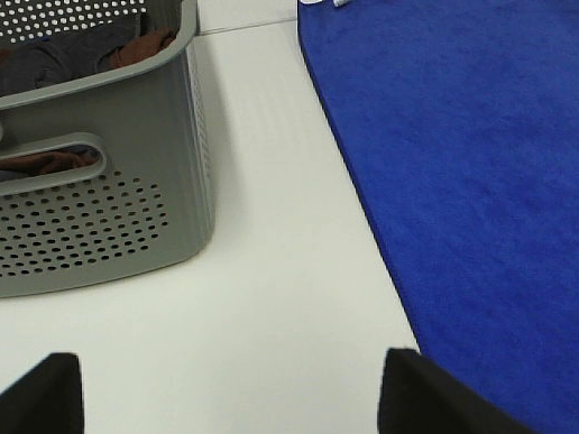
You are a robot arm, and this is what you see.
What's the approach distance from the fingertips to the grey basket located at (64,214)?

26.2 centimetres

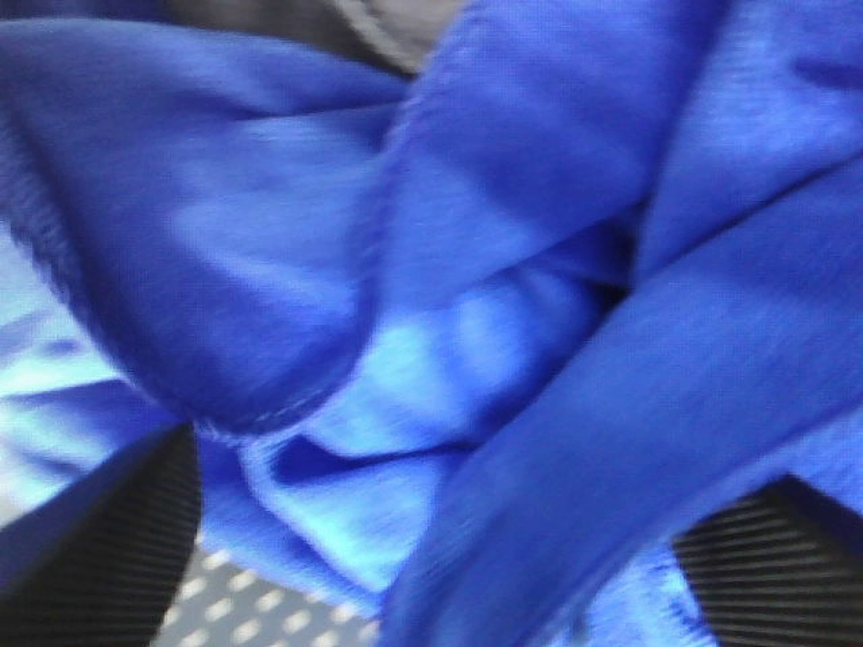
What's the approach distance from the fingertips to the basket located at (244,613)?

5.0 centimetres

